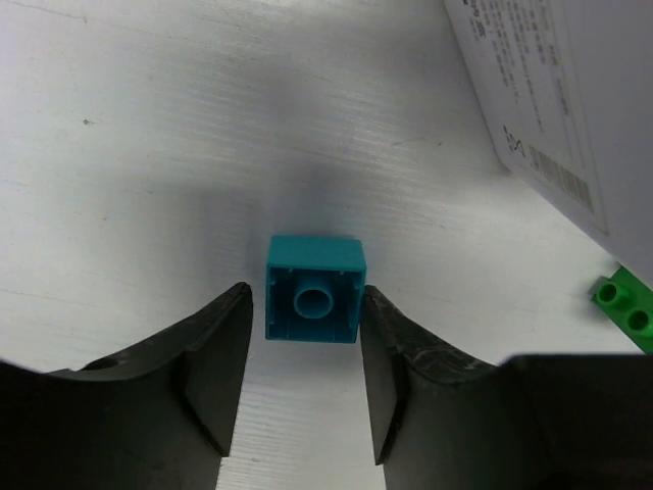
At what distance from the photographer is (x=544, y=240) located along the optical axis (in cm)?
14.7

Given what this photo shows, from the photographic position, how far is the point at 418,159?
132mm

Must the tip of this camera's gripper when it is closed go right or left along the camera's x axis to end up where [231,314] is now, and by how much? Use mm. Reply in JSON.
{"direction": "left", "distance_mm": 20}

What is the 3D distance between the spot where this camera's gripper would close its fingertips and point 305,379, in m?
0.052

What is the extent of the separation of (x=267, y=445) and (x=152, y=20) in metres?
0.190

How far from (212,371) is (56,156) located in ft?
0.296

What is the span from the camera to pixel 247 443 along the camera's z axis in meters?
0.203

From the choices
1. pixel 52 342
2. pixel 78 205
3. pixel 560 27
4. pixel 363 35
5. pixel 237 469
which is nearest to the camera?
pixel 560 27

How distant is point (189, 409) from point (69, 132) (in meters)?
0.098

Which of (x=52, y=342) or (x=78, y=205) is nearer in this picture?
(x=78, y=205)

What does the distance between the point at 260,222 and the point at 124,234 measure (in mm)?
49

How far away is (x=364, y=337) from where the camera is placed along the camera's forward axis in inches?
5.12

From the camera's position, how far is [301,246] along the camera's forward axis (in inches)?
5.37

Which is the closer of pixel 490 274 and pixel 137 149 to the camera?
pixel 137 149

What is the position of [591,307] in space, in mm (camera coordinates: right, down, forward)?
(112, 24, 163)

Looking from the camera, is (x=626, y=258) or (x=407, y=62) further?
(x=407, y=62)

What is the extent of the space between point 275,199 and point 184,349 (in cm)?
6.7

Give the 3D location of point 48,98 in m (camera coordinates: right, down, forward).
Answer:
(-0.082, -0.046, 0.120)

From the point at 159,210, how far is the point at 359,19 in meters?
0.089

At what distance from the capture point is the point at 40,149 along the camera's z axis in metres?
0.128

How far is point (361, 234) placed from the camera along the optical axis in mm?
145

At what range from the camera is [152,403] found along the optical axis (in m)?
0.063

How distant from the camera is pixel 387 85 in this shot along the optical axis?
0.394 feet

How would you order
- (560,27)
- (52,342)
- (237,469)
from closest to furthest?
(560,27) < (52,342) < (237,469)

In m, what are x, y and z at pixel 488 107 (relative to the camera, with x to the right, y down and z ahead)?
(0.049, -0.041, 0.114)

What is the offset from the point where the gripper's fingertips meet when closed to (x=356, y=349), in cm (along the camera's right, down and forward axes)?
(2.2, 2.6, 2.2)

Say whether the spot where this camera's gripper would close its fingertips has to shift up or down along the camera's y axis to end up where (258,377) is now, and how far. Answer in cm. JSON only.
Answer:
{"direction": "down", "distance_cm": 4.1}
